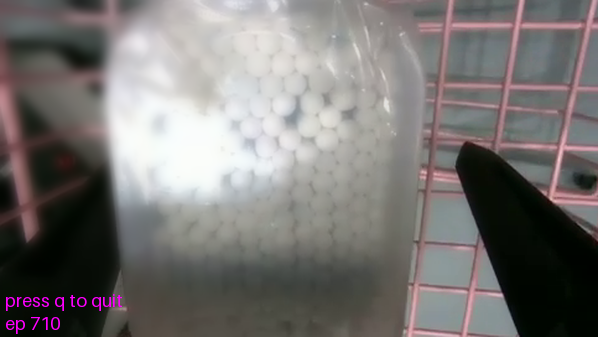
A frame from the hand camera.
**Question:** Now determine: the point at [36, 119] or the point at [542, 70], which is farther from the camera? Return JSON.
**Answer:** {"answer": "point at [542, 70]"}

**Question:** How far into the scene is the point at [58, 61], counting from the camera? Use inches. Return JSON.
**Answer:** {"answer_in": 21.7}

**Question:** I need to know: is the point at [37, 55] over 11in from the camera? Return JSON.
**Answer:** {"answer": true}

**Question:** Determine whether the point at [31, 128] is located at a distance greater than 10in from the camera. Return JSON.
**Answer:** {"answer": true}

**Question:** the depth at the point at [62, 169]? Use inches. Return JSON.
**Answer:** {"answer_in": 23.9}

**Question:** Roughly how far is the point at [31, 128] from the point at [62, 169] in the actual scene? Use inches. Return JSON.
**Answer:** {"answer_in": 3.3}

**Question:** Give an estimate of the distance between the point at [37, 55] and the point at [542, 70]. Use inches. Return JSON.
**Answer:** {"answer_in": 30.4}

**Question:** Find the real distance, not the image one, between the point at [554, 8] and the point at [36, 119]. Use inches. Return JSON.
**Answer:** {"answer_in": 32.1}

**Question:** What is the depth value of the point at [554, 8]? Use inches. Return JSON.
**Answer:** {"answer_in": 26.0}

